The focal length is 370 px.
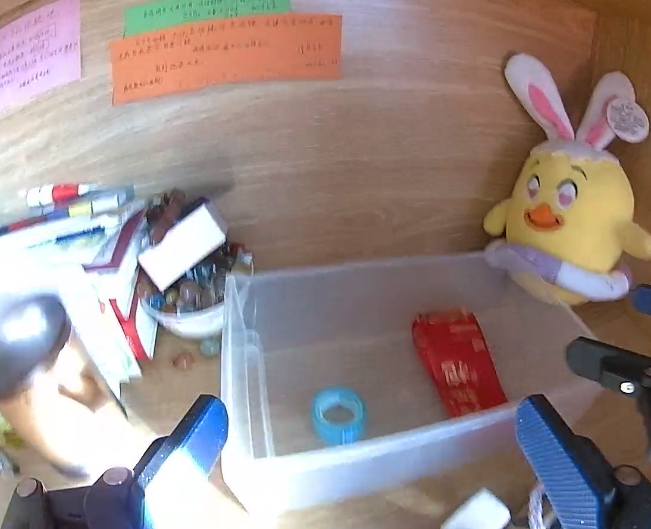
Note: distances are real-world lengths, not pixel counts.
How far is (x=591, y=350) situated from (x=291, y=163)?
0.973ft

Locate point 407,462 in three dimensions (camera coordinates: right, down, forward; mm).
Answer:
(43, 109, 177)

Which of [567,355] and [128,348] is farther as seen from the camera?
[128,348]

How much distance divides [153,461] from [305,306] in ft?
0.750

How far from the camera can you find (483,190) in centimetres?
40.6

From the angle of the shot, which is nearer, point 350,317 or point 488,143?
point 350,317

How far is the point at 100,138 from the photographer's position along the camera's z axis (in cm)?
28.2

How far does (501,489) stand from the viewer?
19.3cm

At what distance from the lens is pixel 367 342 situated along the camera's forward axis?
318mm

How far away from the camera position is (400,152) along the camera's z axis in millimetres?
362

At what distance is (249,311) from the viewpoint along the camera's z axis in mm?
295

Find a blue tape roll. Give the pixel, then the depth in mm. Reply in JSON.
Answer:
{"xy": [338, 410], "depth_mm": 251}

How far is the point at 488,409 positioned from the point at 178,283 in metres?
0.274

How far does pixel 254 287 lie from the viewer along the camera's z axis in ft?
0.922

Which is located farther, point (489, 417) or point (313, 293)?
point (313, 293)

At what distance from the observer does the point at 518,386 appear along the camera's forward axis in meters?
0.267

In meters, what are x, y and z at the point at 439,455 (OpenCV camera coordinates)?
(0.063, 0.109, 0.181)

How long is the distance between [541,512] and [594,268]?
238mm
